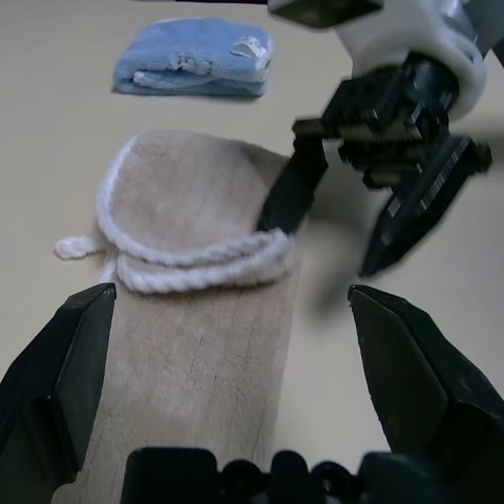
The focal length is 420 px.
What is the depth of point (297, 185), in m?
0.26
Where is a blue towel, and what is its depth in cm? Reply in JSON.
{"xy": [187, 55], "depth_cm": 42.5}
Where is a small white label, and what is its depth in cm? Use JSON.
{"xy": [248, 46], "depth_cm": 42.5}
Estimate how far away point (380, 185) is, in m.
0.25
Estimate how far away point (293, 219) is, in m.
0.26
